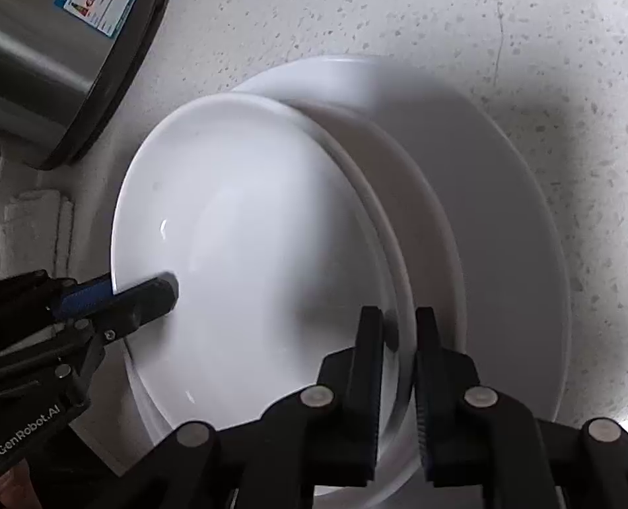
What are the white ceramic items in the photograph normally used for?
They are normally used for holding or serving food.
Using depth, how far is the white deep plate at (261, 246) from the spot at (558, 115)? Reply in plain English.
Roughly 132 mm.
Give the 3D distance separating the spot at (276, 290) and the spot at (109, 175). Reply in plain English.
That's roughly 209 mm.
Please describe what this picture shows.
Black robotic grippers are positioned at a stack of white dishes on a speckled, light-coloured countertop, with part of a metallic container visible in the upper left corner.
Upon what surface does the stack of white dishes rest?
On a speckled, light-coloured countertop.
